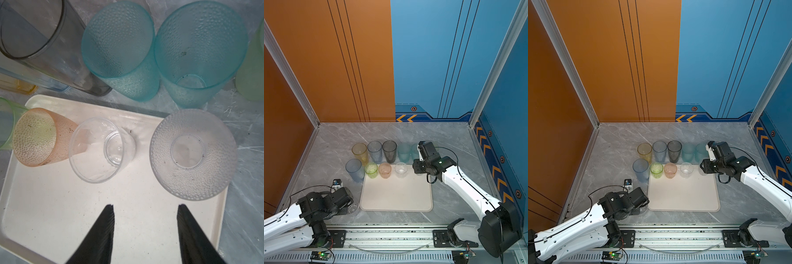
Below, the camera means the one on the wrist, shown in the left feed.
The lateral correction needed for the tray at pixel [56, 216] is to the left.
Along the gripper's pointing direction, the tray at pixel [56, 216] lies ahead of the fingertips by 108 millimeters.
